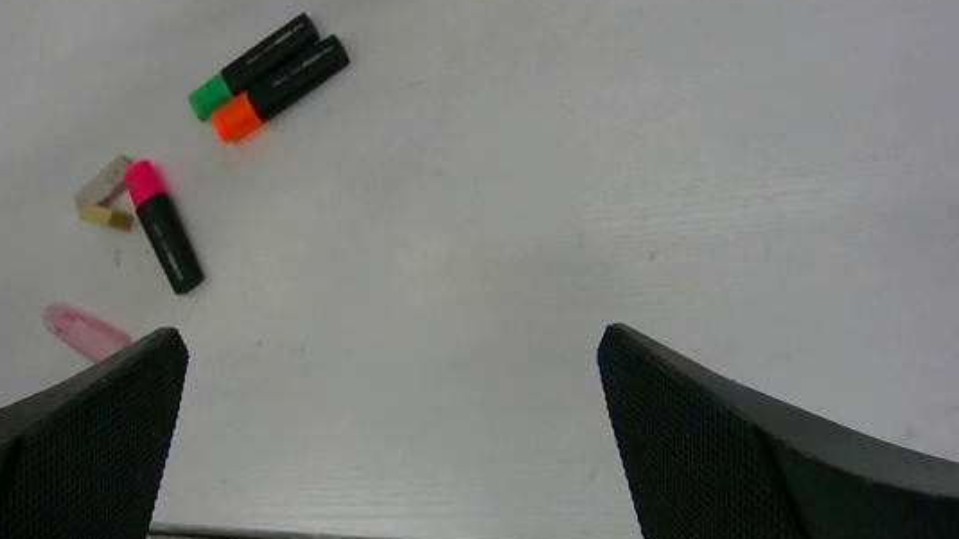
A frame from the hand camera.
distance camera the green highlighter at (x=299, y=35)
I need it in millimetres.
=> Roughly 479 mm
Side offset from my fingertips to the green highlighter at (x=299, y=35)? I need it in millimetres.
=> Left 67 mm
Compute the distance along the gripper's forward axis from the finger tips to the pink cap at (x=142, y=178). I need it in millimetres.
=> Roughly 279 mm
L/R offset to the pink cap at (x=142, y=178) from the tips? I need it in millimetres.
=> Left 183 mm
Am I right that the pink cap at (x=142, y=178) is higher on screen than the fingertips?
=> Yes
